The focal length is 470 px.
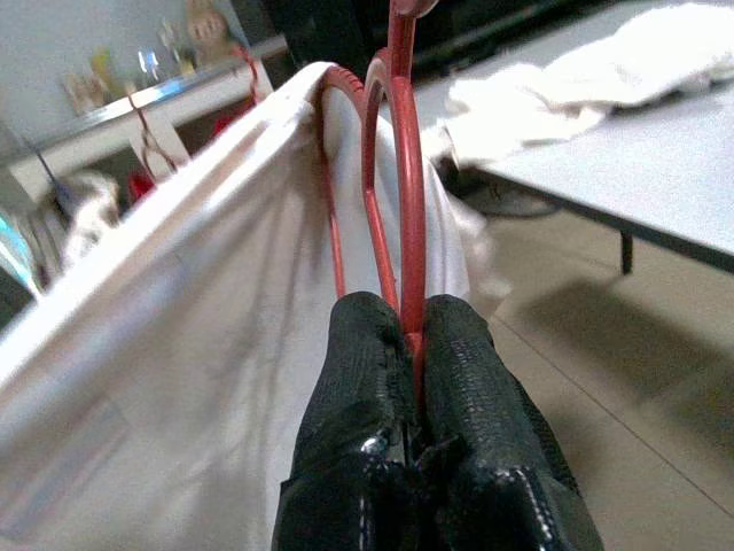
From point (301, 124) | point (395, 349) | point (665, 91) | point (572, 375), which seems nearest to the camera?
point (395, 349)

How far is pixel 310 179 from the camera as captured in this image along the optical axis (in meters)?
0.19

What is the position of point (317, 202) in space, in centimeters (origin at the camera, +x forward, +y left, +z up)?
(19.5, 2.1, 2.8)

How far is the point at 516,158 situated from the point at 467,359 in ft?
1.53

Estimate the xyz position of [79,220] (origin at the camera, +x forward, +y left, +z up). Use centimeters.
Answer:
(68.7, 43.0, 7.2)

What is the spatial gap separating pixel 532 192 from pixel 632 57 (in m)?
0.19

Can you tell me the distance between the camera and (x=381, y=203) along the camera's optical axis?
0.14 m

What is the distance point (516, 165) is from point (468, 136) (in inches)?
2.89

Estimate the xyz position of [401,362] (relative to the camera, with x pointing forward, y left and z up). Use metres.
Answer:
(0.072, -0.006, -0.015)

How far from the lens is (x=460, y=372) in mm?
68

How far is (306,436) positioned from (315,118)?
0.499 feet

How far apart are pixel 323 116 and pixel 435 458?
0.16 metres

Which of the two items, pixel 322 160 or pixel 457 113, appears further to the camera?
pixel 457 113

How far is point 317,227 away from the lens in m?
0.20

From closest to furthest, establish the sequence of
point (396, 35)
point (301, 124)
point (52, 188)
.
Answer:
point (396, 35), point (301, 124), point (52, 188)

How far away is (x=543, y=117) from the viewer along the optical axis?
520mm

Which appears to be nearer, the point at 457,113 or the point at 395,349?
the point at 395,349

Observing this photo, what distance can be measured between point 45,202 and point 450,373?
93.7 cm

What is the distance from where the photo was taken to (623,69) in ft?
1.57

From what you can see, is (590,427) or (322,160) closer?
(322,160)

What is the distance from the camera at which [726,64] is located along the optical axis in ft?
1.48

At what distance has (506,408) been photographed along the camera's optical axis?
6.3 centimetres

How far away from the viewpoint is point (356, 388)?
65mm
